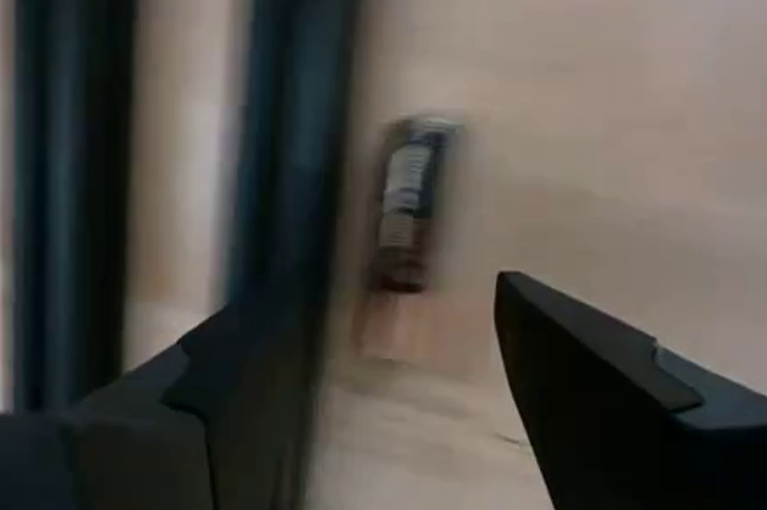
What planar nudge makes the fingers point straight at the black-and-copper battery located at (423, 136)? (in inches)
=> right by 0.2 inches; up by 1.1 inches
How far is it, along the gripper's heading, from the fingertips to the black-and-copper battery? (in inches)
=> 0.8 inches
